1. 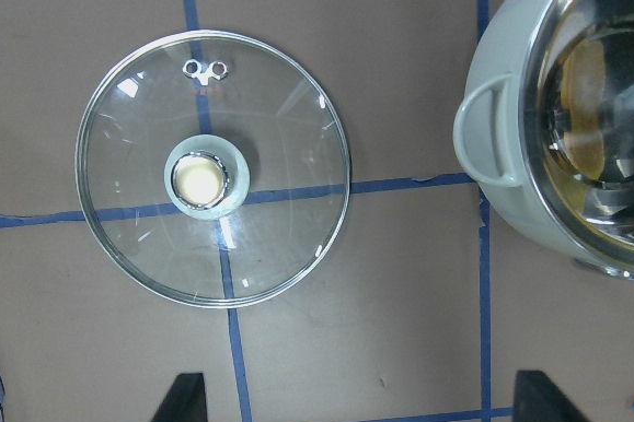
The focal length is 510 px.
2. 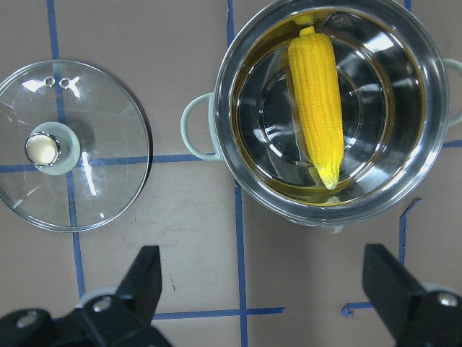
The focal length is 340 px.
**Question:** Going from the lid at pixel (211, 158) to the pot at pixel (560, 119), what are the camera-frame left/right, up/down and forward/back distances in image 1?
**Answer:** right by 27.2 centimetres, then up by 3.4 centimetres, then forward by 1.6 centimetres

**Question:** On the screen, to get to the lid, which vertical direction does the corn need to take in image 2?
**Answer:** down

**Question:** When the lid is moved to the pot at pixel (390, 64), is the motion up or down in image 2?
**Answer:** up

